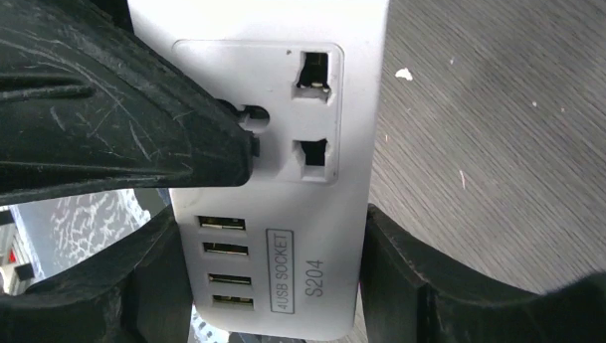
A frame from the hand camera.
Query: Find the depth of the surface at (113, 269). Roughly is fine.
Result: 85 millimeters
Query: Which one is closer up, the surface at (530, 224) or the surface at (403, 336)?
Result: the surface at (403, 336)
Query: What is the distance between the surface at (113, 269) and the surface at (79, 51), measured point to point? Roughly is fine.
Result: 43 millimeters
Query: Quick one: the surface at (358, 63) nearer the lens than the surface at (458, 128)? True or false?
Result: true
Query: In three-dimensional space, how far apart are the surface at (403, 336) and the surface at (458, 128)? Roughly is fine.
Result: 164 millimeters
